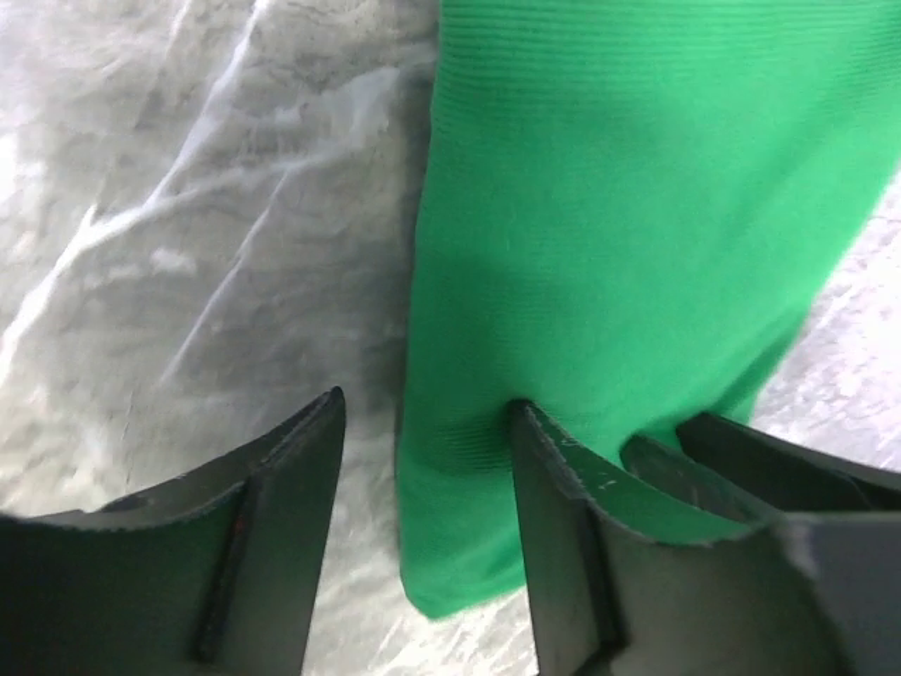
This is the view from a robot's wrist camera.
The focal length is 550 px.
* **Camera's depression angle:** 49 degrees
